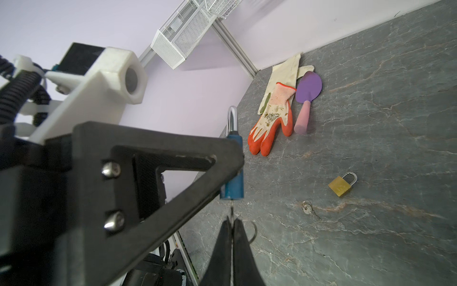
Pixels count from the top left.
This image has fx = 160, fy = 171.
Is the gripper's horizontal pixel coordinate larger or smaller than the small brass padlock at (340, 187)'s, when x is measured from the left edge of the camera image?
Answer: smaller
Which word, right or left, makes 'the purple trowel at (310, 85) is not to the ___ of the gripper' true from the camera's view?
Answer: left
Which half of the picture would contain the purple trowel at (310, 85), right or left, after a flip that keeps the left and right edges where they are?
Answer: right
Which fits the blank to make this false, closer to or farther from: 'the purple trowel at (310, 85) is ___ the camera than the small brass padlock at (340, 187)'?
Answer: closer to
